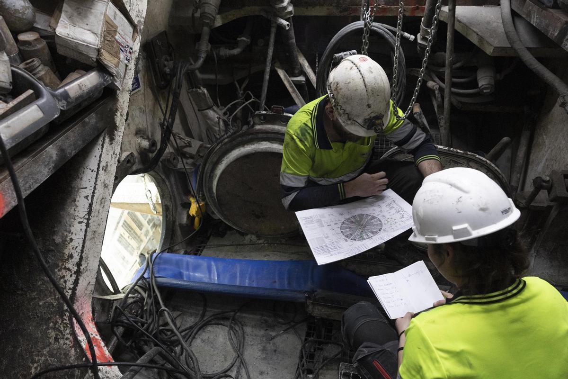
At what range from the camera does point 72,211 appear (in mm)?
1553

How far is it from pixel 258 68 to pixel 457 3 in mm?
2084

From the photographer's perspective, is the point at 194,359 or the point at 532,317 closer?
the point at 532,317

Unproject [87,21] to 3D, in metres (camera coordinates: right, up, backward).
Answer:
(-0.85, 0.73, -1.52)

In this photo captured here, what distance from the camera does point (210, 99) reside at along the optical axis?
3377mm

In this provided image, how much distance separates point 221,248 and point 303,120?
1799 mm

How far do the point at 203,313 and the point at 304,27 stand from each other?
3.24 meters

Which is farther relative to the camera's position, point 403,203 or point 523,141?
point 523,141

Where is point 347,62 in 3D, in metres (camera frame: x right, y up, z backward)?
(0.37, 0.75, -2.09)

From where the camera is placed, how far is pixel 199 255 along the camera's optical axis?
3.51 m

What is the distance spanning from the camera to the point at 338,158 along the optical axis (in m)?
2.44

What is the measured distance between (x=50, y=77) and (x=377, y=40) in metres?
3.47

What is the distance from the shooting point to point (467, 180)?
1382 millimetres

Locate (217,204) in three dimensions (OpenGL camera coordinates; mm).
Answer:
(-604, -135, -3199)

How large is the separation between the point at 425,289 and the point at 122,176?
6.89 feet

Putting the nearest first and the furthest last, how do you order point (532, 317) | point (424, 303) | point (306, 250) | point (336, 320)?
point (532, 317) < point (424, 303) < point (336, 320) < point (306, 250)

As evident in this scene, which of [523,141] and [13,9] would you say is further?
[523,141]

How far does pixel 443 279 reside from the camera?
7.73ft

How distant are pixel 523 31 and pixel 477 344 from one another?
2484 mm

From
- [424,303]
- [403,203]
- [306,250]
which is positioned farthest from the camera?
[306,250]

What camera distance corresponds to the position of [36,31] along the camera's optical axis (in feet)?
4.96

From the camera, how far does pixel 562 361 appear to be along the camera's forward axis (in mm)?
1193

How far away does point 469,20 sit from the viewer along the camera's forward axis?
3016mm
